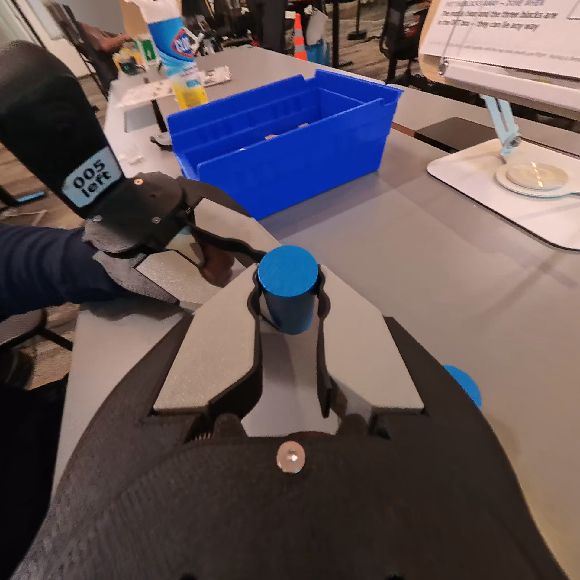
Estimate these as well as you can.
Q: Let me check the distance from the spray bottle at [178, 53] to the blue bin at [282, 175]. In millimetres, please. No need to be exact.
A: 575
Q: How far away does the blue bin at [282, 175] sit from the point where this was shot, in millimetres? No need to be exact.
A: 317
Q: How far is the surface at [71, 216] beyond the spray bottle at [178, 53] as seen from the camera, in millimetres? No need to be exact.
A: 1432
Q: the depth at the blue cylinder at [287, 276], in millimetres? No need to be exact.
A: 117
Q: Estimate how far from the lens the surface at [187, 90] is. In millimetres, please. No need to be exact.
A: 648
